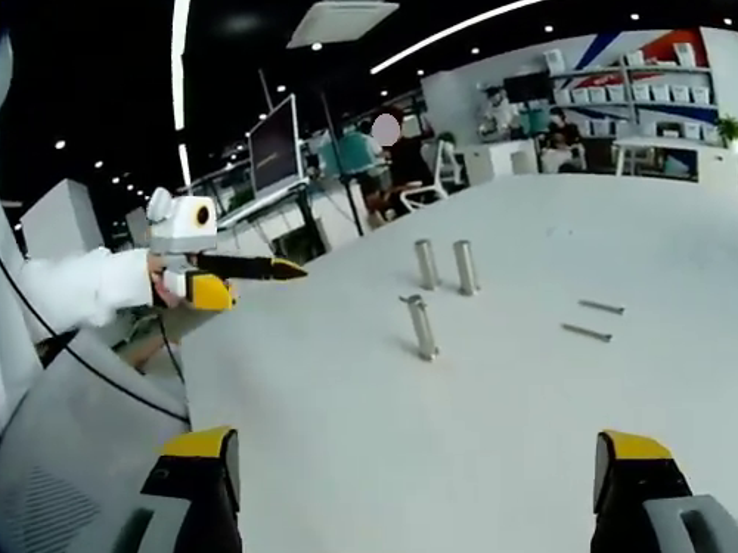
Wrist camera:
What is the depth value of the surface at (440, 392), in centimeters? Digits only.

23.5

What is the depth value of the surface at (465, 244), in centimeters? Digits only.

34.1

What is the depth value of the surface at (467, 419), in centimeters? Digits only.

20.1

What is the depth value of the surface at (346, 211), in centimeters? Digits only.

228.5

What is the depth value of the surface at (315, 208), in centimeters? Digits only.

224.0

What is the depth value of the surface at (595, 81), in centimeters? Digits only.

336.1

